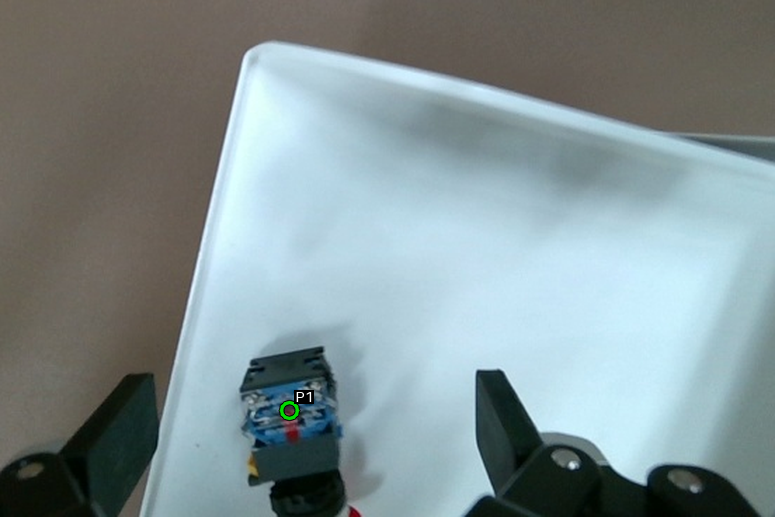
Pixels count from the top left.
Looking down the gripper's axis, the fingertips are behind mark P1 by 2.3 inches.
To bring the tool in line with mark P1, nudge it left.
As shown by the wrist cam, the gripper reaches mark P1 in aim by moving down.
